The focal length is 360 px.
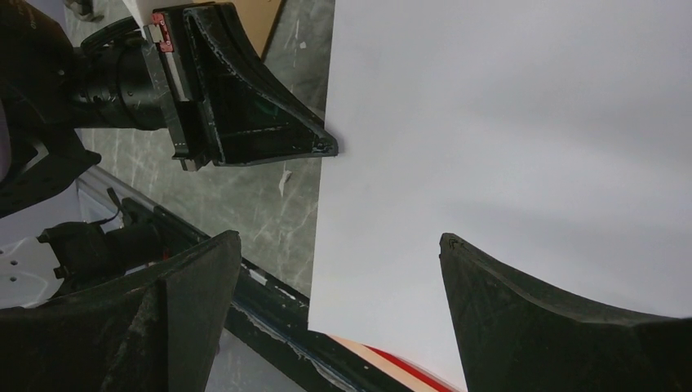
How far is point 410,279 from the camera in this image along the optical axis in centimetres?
30.9

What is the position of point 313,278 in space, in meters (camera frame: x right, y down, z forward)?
(-0.041, 0.090, 0.377)

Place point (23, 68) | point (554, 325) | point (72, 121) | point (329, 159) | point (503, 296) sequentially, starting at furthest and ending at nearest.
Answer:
point (329, 159) → point (72, 121) → point (23, 68) → point (503, 296) → point (554, 325)

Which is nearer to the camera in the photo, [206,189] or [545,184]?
[545,184]

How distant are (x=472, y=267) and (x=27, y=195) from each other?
12.08 inches

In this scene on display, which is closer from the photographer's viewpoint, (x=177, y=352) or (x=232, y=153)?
(x=177, y=352)

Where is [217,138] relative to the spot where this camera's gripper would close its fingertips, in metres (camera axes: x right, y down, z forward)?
(-0.084, -0.056, 0.087)

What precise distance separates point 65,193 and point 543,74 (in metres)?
0.830

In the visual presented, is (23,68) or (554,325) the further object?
(23,68)

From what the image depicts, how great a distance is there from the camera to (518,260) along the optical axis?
0.254 metres

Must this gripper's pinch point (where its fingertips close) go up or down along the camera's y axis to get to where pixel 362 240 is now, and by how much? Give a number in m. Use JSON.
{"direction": "down", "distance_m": 0.024}

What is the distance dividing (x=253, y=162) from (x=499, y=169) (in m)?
0.174

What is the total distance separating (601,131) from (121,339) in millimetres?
249

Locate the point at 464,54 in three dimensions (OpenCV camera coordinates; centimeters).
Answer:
(7.7, -9.6, 24.3)

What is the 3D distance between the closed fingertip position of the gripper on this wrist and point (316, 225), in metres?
0.212

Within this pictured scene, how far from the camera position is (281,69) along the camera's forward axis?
1.107 ft

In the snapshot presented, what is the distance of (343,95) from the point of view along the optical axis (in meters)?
0.305

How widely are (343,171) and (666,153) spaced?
22.4 centimetres

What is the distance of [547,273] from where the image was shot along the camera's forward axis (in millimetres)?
245

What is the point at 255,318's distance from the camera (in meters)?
0.449

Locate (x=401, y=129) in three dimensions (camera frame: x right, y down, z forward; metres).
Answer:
(0.039, -0.052, 0.282)

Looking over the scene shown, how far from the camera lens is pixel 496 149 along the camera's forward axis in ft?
0.805

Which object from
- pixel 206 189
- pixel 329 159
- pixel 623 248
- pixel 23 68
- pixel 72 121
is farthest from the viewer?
pixel 206 189

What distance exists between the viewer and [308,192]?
1.163ft

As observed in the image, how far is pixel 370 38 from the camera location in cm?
27.9

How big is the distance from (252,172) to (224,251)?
278mm

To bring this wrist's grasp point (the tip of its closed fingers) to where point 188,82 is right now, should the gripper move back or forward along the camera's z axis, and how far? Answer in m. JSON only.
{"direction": "forward", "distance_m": 0.061}
